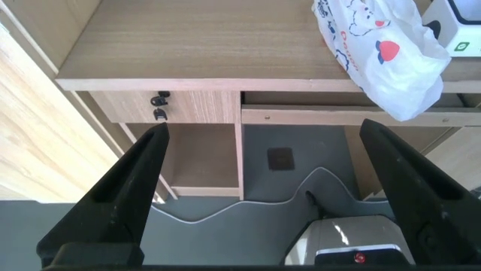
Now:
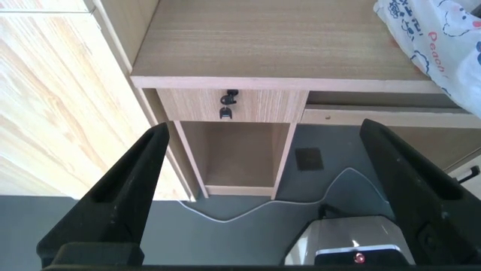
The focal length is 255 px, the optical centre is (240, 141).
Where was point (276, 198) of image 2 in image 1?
[246, 198]
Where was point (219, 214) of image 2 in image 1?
[189, 216]
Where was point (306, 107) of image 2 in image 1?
[242, 107]
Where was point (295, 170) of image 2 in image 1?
[266, 170]
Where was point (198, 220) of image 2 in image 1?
[165, 221]
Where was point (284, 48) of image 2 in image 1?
[214, 49]
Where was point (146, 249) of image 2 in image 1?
hidden
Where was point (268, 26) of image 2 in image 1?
[203, 27]
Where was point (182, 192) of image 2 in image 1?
hidden
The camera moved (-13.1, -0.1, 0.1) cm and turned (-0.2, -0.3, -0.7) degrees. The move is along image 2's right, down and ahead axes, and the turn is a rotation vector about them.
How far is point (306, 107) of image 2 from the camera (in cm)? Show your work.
Same point in image 1: (242, 107)
Lens distortion: small
Corrected for the turn = (242, 107) rotated by (0.2, 0.3, 0.7) degrees = (244, 106)
Disparity in x = 244 - 306 = -62 px
Pixels from centre = 244 - 240 = 4 px
Depth = (focal length * move right - pixels from centre * move ahead) / disparity = (255 * (-13.1) - 4 * 0.1) / (-62) = (-3340.5 - 0.4) / (-62) = -3340.9 / (-62) = 53.9 cm
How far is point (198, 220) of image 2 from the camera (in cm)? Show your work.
Same point in image 1: (165, 221)
Lens distortion: small
Corrected for the turn = (165, 221) rotated by (0.2, 0.3, 0.7) degrees = (166, 219)
Disparity in x = 166 - 198 = -32 px
Pixels from centre = 166 - 240 = -74 px
Depth = (focal length * move right - pixels from centre * move ahead) / disparity = (255 * (-13.1) - (-74) * 0.1) / (-32) = (-3340.5 - (-7.4)) / (-32) = -3333.1 / (-32) = 104.2 cm
